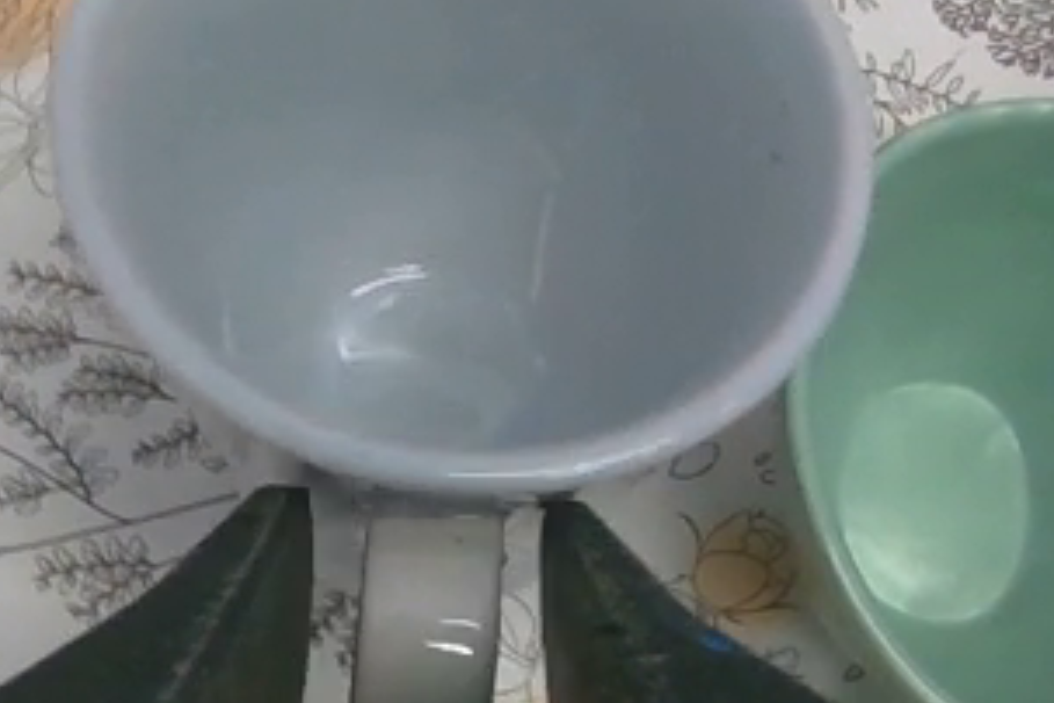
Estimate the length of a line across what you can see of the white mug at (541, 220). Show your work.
Actual size ≈ 7.8 cm
Opposite edges: (193, 396), (854, 63)
Size in pixels = √((854 − 193)² + (396 − 63)²) = 740 px
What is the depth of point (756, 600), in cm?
22.9
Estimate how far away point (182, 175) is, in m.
0.158
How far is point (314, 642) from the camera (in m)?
0.220
